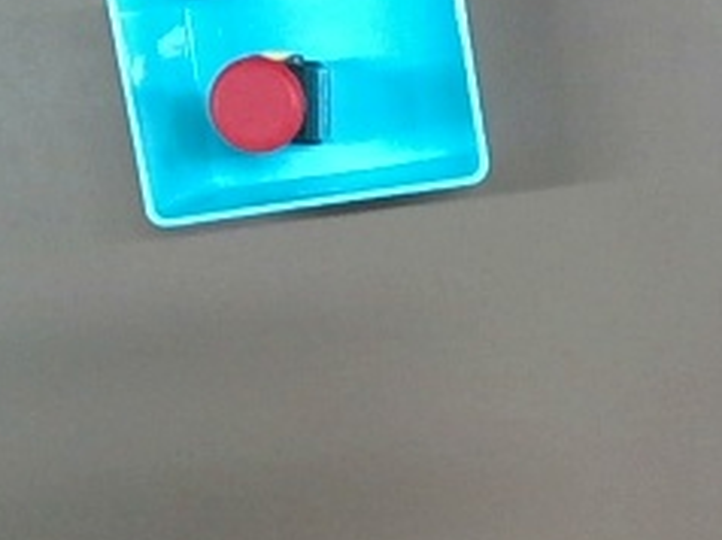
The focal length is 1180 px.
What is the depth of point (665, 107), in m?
0.548
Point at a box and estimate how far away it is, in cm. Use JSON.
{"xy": [429, 62], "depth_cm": 54.8}
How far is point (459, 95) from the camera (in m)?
0.549
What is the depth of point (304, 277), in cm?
56.5
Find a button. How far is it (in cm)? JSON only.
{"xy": [259, 107], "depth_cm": 47.4}
